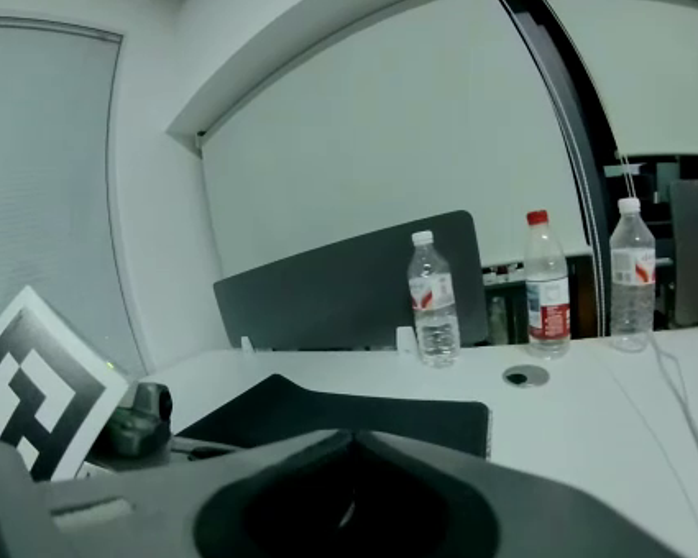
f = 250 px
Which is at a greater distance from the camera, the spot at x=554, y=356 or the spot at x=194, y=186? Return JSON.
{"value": "spot at x=194, y=186"}

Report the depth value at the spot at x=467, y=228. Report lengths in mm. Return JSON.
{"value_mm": 401}

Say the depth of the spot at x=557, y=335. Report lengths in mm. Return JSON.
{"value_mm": 299}

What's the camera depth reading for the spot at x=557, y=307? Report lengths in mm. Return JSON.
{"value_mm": 297}

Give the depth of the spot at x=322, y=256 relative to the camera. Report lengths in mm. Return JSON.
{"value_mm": 555}

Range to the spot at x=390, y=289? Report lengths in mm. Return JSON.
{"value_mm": 488}

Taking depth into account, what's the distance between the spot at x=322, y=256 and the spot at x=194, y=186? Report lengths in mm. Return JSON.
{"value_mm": 925}

